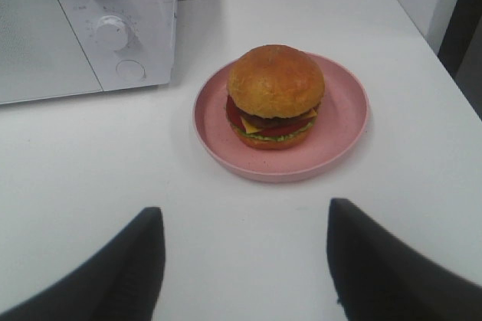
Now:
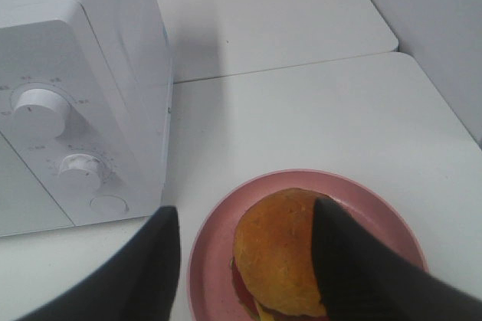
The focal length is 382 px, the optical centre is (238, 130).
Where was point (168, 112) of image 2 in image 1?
[174, 16]
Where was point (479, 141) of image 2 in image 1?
[425, 36]
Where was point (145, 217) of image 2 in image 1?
[158, 90]
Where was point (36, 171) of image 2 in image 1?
[77, 31]
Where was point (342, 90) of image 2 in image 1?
[321, 4]
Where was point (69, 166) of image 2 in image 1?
[104, 22]
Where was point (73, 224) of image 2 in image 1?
[101, 89]
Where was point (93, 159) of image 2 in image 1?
[122, 21]
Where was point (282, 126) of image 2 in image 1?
[269, 29]
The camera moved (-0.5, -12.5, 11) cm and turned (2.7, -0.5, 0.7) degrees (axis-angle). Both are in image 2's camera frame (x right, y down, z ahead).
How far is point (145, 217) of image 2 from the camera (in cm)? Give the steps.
Same point in image 1: (158, 90)
Lens distortion: small
With the camera's turn undone = (158, 90) rotated by (-2.7, 0.5, -0.7) degrees = (161, 109)
Shift in y = 109 - 217 = -108 px
Pixels from centre = 109 - 130 = -21 px
Depth = (focal length * move down - pixels from centre * move ahead) / shift = (382 * (-12.5) - (-21) * 11) / (-108) = (-4775 - (-231)) / (-108) = -4544 / (-108) = 42.1 cm
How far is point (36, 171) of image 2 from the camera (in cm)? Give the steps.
Same point in image 1: (77, 31)
Lens distortion: small
With the camera's turn undone = (77, 31) rotated by (-2.7, 0.5, -0.7) degrees = (82, 52)
Shift in y = 52 - 171 = -119 px
Pixels from centre = 52 - 130 = -78 px
Depth = (focal length * move down - pixels from centre * move ahead) / shift = (382 * (-12.5) - (-78) * 11) / (-119) = (-4775 - (-858)) / (-119) = -3917 / (-119) = 32.9 cm
